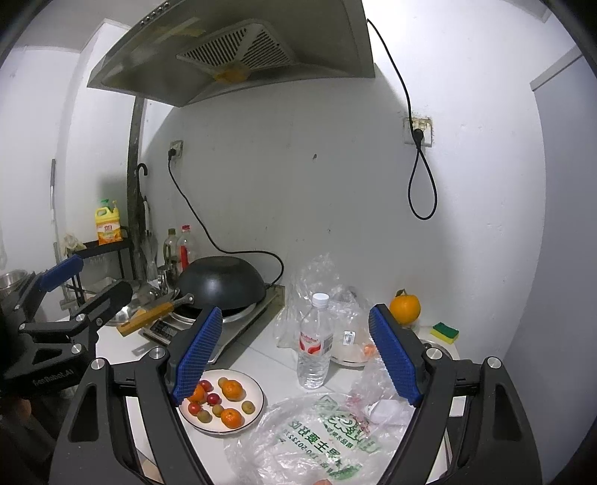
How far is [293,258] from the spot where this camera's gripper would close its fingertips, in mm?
674

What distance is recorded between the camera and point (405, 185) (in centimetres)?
62.4

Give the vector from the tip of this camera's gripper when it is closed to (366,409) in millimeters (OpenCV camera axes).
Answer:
(127, 262, 192)

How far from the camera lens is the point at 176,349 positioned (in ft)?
0.255

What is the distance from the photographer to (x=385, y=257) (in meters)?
0.685

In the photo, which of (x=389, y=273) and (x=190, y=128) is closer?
(x=389, y=273)

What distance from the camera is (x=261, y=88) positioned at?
0.728 m

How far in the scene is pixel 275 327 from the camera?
57.5cm

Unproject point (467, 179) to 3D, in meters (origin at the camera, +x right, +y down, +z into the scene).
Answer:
(0.530, -0.197, 0.543)

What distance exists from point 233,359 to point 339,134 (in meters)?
0.729

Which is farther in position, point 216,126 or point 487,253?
point 216,126

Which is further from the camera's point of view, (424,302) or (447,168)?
(424,302)

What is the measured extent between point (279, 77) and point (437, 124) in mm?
566

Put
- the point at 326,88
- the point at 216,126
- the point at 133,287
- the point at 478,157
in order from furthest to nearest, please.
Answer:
the point at 216,126 > the point at 133,287 > the point at 326,88 > the point at 478,157

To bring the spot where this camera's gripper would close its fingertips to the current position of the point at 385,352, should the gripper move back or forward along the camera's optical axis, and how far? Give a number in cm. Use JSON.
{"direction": "back", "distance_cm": 3.8}

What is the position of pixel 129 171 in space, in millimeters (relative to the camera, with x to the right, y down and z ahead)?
(-873, -378, 936)

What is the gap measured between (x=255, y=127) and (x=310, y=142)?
0.755ft

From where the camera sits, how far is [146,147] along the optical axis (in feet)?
3.290

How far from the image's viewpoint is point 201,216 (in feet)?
3.019

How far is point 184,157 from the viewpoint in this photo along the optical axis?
35.73 inches

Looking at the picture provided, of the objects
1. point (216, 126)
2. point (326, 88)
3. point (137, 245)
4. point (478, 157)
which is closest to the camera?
point (478, 157)

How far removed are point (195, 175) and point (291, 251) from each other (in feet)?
1.766

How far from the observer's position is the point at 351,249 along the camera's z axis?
2.367 feet

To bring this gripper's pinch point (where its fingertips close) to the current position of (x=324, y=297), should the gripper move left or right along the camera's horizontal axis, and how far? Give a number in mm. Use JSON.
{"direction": "right", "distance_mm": 53}

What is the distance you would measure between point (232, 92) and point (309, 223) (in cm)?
63.1

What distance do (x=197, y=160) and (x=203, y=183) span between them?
0.114 meters

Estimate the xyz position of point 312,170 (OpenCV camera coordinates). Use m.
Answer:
(0.057, -0.239, 0.722)
